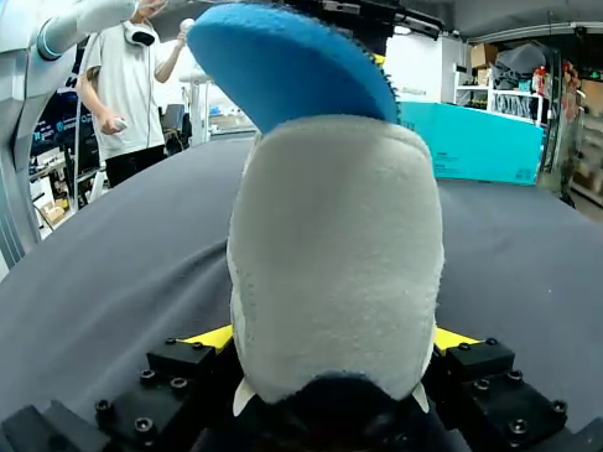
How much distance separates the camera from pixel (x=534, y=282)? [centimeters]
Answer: about 15.6 cm
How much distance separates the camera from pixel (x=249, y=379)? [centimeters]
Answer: about 6.9 cm
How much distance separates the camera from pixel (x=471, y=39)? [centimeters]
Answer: about 325.3 cm
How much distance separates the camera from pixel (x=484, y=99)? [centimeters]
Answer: about 322.2 cm
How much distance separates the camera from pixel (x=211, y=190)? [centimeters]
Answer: about 38.9 cm
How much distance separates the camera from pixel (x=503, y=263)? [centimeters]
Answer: about 18.8 cm
